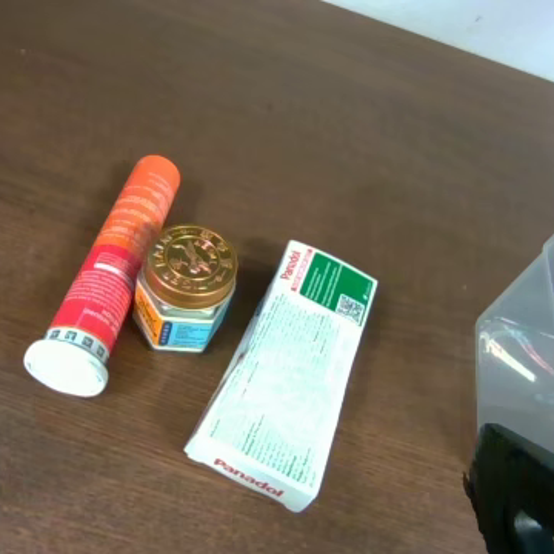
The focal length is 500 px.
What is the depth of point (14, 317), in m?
0.23
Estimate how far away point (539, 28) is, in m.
0.52
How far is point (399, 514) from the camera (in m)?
0.22
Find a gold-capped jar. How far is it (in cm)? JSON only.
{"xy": [186, 283], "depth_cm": 20.4}
